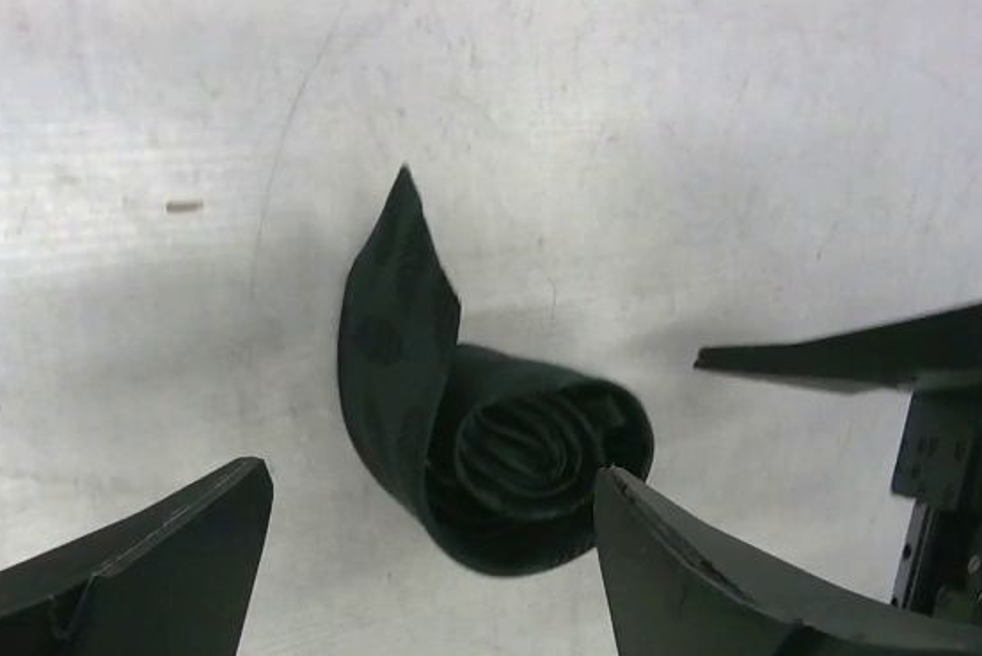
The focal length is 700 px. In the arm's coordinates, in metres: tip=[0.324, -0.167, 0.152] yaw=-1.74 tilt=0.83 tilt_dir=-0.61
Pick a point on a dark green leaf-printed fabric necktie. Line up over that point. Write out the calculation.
Dark green leaf-printed fabric necktie: pixel (489, 443)
Where the gripper would land: (296, 392)
Offset right in the picture ≈ 0.065 m
Offset up in the picture ≈ -0.018 m
Picture right, in the arm's axes = (cos(yaw), sin(yaw)) = (cos(-1.74), sin(-1.74)) = (-0.168, -0.986)
Picture up, in the arm's axes = (-sin(yaw), cos(yaw)) = (0.986, -0.168)
Move = offset right × picture right + offset up × picture up = 0.065 × (-0.168, -0.986) + (-0.018) × (0.986, -0.168) = (-0.029, -0.061) m
Target = tip + move = (0.324, -0.167) + (-0.029, -0.061) = (0.295, -0.228) m
Length of the move = √((-0.029)² + (-0.061)²) = 0.068 m
Already lined up (within 0.02 m)? 0.068 ≥ 0.02, so no
